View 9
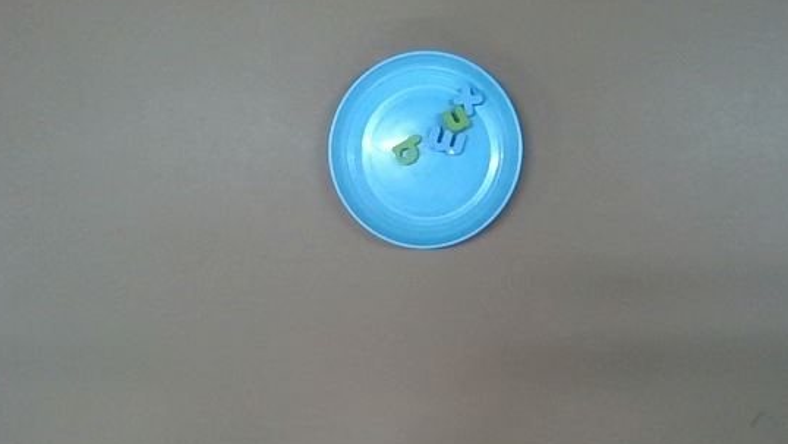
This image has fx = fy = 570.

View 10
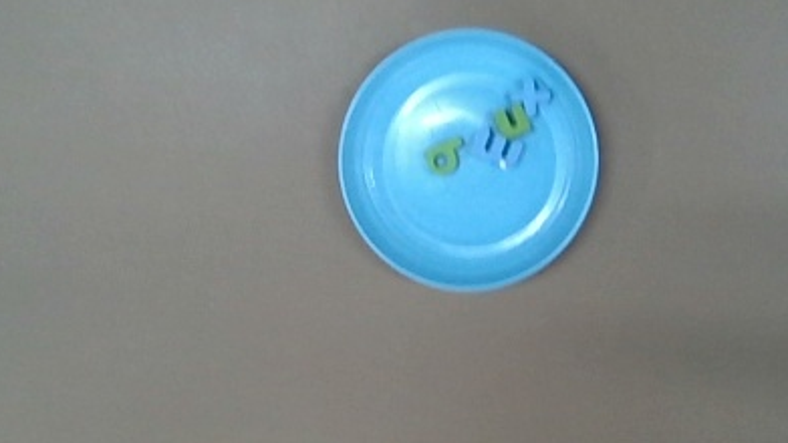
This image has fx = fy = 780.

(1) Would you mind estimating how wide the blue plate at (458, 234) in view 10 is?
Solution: About 7.9 inches across.
